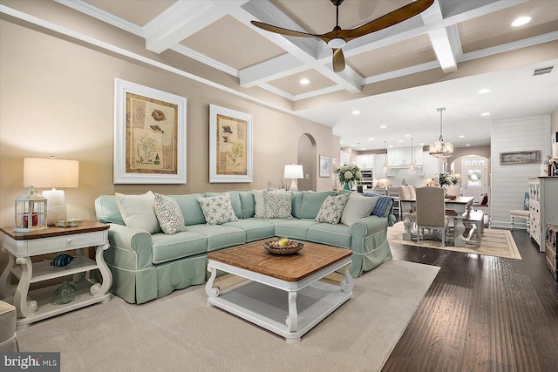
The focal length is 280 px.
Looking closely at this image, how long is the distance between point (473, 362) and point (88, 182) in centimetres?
375

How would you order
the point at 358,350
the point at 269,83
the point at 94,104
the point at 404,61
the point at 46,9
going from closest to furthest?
the point at 358,350
the point at 46,9
the point at 94,104
the point at 404,61
the point at 269,83

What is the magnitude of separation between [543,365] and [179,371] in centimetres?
216

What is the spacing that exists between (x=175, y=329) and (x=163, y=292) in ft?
2.23

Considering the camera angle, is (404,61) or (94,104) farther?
(404,61)

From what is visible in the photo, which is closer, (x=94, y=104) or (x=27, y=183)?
(x=27, y=183)

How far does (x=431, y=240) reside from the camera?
17.6ft

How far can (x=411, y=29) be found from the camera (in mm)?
3004

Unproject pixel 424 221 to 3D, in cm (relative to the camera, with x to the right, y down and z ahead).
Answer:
(251, 62, 489)

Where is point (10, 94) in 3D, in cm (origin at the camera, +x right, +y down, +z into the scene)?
(-247, -84, 260)

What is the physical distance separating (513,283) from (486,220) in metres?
6.08

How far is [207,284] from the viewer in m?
2.56

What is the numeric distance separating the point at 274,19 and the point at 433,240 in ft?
15.4

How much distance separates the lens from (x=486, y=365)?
66.8 inches

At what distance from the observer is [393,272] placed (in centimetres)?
344

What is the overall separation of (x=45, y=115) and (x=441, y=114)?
6.89 m

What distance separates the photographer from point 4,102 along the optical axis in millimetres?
2572

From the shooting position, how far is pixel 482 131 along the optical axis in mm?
8273

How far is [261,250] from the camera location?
269 cm

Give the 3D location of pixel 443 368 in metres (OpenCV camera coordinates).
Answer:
(0.97, 1.08, 1.68)

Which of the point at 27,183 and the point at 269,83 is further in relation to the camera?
the point at 269,83

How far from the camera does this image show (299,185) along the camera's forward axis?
6992mm

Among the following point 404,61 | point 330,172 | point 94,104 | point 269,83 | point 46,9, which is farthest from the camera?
point 330,172
